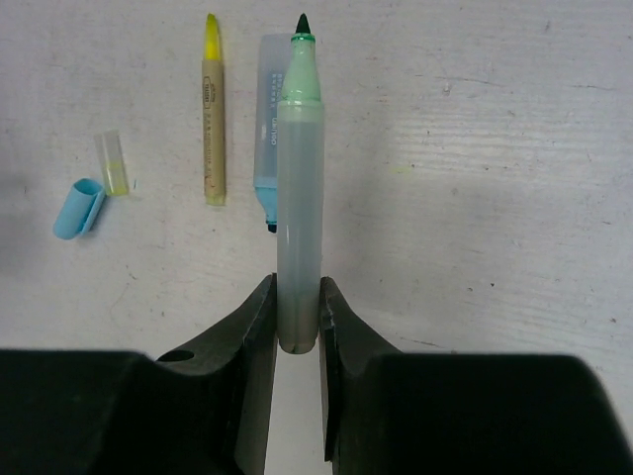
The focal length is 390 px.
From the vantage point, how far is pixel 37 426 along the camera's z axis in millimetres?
31

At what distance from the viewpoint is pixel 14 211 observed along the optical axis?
292 millimetres

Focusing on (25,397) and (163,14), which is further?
(163,14)

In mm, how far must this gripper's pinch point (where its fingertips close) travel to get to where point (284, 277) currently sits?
29

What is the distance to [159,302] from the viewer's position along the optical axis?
25.9 cm

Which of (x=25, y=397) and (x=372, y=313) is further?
(x=372, y=313)

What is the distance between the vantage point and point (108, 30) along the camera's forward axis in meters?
0.242

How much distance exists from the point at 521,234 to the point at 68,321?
1.022 ft

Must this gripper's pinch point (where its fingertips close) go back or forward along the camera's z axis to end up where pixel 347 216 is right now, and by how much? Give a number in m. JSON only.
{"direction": "forward", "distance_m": 0.060}

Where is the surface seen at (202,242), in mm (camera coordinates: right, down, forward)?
(-72, 0, 242)

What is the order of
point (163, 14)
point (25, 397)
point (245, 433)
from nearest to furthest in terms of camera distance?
point (25, 397)
point (245, 433)
point (163, 14)

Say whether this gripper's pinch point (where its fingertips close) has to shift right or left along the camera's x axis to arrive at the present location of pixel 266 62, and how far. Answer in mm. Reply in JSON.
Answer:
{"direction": "left", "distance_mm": 20}

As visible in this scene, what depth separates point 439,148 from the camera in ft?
0.623

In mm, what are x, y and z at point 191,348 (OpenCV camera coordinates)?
(-26, 22, 81)

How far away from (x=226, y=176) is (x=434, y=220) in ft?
0.397

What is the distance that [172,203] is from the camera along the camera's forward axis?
0.804 feet

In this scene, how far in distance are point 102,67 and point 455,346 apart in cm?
27.3

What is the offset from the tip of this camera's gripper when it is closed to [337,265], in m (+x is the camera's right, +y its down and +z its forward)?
(0.018, -0.004, 0.066)

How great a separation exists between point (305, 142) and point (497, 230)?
0.121 meters

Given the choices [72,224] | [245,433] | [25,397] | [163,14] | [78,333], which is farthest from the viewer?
[78,333]

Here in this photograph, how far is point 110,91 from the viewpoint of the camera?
24.9 cm

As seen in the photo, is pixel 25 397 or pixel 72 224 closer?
pixel 25 397

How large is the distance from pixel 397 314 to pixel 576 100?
0.130m

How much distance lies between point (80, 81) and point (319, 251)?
0.767 ft

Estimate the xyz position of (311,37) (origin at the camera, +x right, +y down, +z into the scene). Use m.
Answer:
(-0.002, -0.058, 0.109)

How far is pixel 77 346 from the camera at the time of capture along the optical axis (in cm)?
29.2

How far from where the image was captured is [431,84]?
187 mm
